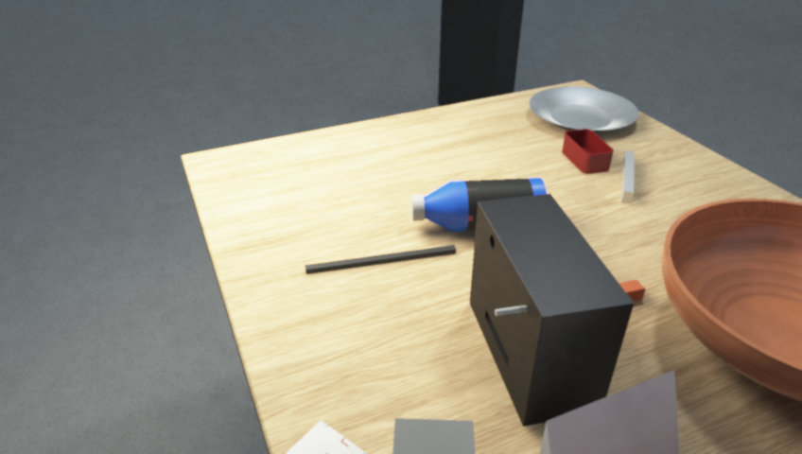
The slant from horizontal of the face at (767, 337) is 0°.
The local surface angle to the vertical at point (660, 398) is 23°.
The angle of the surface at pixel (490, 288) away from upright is 0°.
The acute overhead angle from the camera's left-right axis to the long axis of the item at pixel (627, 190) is 72°.
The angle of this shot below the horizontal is 35°.
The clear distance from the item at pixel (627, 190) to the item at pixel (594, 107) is 6 centimetres.
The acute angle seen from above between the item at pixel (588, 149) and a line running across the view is 76°.
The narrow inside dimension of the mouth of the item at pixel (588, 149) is 4 centimetres.
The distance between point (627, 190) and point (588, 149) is 14 centimetres.
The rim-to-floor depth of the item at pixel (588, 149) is 3 centimetres.
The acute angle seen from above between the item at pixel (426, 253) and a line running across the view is 12°.
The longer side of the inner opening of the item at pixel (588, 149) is 7 centimetres.
